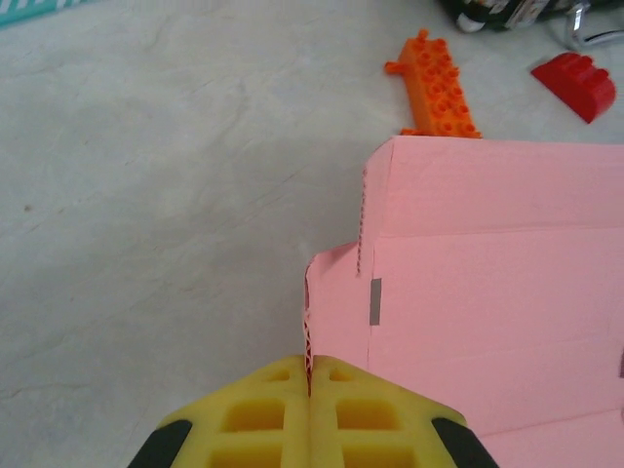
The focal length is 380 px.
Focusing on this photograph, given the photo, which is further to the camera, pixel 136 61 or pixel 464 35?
pixel 464 35

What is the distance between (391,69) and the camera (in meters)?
0.29

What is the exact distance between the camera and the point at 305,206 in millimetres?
231

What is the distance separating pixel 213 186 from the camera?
0.744 feet

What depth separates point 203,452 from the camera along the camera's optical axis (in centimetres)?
5.6

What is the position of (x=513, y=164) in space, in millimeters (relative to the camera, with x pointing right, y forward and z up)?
(84, 154, 29)

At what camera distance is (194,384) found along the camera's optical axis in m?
0.18

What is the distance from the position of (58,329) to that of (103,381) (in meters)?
0.03

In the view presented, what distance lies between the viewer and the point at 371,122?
26.8 cm

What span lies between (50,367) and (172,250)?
0.251 feet

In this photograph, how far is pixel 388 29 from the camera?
1.032 ft

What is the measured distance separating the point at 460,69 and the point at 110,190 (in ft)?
0.90

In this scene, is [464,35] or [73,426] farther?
[464,35]

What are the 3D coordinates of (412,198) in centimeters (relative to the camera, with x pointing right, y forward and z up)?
(4.1, 14.7, 1.4)

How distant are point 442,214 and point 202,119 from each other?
0.17m

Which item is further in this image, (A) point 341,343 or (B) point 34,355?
(B) point 34,355

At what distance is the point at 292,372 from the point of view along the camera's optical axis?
0.264 ft
